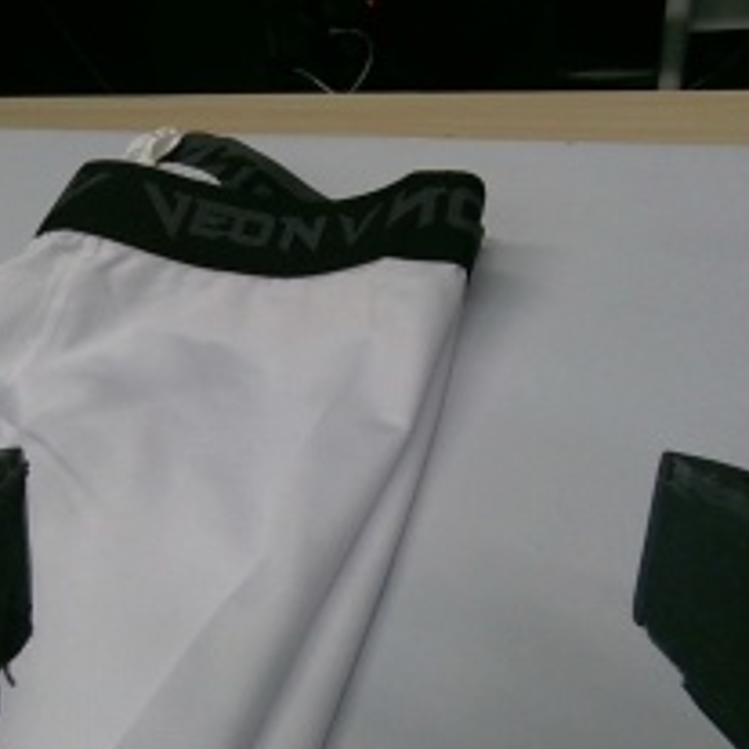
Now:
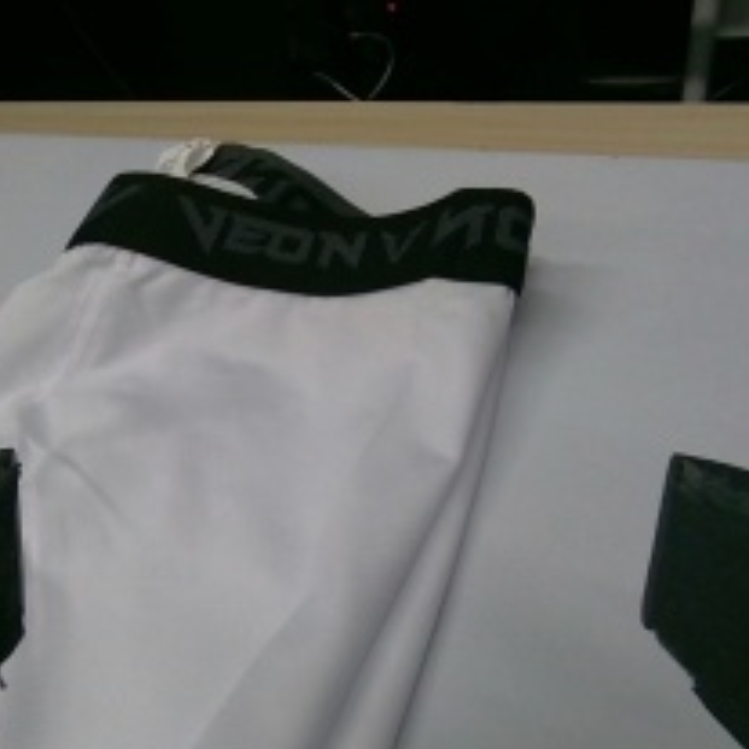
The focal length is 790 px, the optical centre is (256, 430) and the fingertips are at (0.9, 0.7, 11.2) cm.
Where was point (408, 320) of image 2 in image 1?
[363, 299]
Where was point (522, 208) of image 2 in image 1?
[473, 189]
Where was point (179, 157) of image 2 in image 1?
[145, 146]
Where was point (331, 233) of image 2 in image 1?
[291, 217]
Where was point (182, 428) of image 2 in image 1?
[147, 405]
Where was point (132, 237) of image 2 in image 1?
[99, 222]
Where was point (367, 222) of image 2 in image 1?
[326, 206]
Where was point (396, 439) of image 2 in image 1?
[349, 411]
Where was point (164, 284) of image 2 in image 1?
[131, 268]
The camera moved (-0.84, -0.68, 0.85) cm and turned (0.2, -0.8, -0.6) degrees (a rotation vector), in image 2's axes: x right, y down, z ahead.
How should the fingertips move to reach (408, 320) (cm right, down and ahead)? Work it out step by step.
Same point in image 1: (363, 299)
Lens distortion: small
Corrected for the turn = (363, 299) rotated by (-0.2, 0.8, 0.6) degrees = (376, 303)
Parallax in x = 376 - 408 = -32 px
Pixels from centre = 376 - 256 = 120 px
Depth = (focal length × move right - pixels from centre × move ahead) / parallax = (790 × (-0.84) - 120 × 0.85) / (-32) = (-663.6 - 102) / (-32) = -765.6 / (-32) = 23.9 cm
Right of the camera = (x - centre x) × depth / focal length = (408 - 256) × 23.9 / 790 = 4.6 cm
Down from the camera = (y - centre y) × depth / focal length = (320 - 430) × 23.9 / 790 = -3.3 cm
From the fingertips = (right, down, depth) - fingertips = (4.6, -3.3, 23.9) - (0.9, 0.7, 11.2) = (3.7, -4.0, 12.7) cm
Is that point where the fingertips would close? no
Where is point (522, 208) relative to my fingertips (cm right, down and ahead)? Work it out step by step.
Same point in image 1: (473, 189)
Lens distortion: small
Corrected for the turn = (473, 189) rotated by (-0.2, 0.8, 0.6) degrees = (487, 193)
Parallax in x = 487 - 522 = -35 px
Pixels from centre = 487 - 256 = 231 px
Depth = (focal length × move right - pixels from centre × move ahead) / parallax = (790 × (-0.84) - 231 × 0.85) / (-35) = (-663.6 - 196.35) / (-35) = -859.95 / (-35) = 24.6 cm
Right of the camera = (x - centre x) × depth / focal length = (522 - 256) × 24.6 / 790 = 8.3 cm
Down from the camera = (y - centre y) × depth / focal length = (208 - 430) × 24.6 / 790 = -6.9 cm
From the fingertips = (right, down, depth) - fingertips = (8.3, -6.9, 24.6) - (0.9, 0.7, 11.2) = (7.4, -7.6, 13.4) cm
Is that point where the fingertips would close? no
